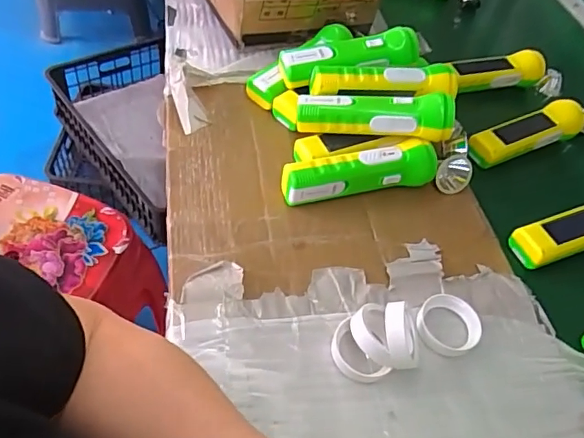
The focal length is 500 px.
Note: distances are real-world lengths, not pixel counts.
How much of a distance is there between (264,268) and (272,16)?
316 millimetres

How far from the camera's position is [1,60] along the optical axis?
1647 millimetres

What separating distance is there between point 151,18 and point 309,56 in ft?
4.444

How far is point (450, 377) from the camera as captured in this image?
41.1 centimetres

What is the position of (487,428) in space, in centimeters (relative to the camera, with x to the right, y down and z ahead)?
(15.1, 16.2, 38.7)

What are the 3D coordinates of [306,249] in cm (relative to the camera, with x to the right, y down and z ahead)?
(1.4, 2.9, 47.2)

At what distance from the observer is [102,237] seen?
0.718m

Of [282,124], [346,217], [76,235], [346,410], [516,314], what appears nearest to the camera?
[346,410]

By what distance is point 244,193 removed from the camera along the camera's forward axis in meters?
0.500

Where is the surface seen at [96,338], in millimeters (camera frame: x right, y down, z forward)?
(-118, 72, 301)

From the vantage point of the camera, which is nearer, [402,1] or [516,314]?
[516,314]

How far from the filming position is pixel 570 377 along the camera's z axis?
412mm

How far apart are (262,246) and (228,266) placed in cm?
4.0

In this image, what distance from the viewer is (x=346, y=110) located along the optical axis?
19.71 inches

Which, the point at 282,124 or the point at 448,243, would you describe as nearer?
the point at 448,243

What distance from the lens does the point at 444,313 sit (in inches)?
17.18

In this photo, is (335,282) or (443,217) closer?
(335,282)

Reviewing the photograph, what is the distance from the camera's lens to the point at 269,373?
1.277ft

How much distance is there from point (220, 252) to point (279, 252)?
0.055m

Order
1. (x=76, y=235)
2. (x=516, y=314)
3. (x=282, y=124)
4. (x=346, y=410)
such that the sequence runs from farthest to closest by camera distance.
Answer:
(x=76, y=235) > (x=282, y=124) > (x=516, y=314) > (x=346, y=410)

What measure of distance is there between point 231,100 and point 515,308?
1.218ft

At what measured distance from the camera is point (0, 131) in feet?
5.828

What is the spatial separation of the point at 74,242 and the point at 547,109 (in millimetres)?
636
